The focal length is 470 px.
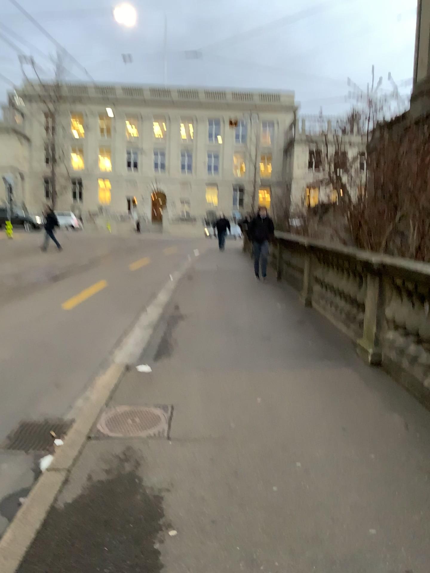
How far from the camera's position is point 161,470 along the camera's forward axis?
2.78 metres

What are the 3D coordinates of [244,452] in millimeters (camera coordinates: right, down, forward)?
(190, 1089, 3000)

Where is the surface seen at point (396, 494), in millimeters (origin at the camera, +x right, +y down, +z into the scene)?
(984, 1159, 2559)

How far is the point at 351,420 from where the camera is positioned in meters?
3.47

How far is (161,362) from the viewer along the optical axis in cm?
483

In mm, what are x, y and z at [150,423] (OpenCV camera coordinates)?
(-458, 1022, 3389)

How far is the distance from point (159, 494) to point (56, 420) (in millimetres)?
1518

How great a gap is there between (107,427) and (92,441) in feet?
0.65

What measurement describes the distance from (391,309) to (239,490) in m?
2.71

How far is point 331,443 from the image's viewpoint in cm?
313

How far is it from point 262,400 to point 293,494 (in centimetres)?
132

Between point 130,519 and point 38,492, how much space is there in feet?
1.83

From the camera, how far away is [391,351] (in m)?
4.53

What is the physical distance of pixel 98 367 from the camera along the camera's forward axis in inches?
196

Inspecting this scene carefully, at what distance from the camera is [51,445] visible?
324cm

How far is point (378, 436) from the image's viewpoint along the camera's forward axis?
10.6ft

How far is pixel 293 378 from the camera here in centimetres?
440
